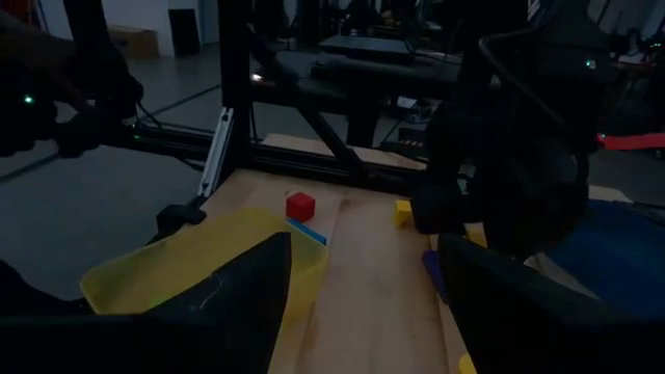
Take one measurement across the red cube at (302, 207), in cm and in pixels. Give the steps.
Actual span ≈ 4.0 cm
Endpoints: (286, 207), (314, 207)
Span in pixels = 314 - 286 = 28 px
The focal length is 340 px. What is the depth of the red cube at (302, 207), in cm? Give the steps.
Depth = focal length × actual span / span in pixels = 340 × 4.0 / 28 = 48.6 cm
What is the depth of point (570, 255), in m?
0.442
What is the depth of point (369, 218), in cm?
51.0
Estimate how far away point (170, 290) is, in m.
0.330
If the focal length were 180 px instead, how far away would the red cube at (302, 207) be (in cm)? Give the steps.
Depth = focal length × actual span / span in pixels = 180 × 4.0 / 28 = 25.7 cm
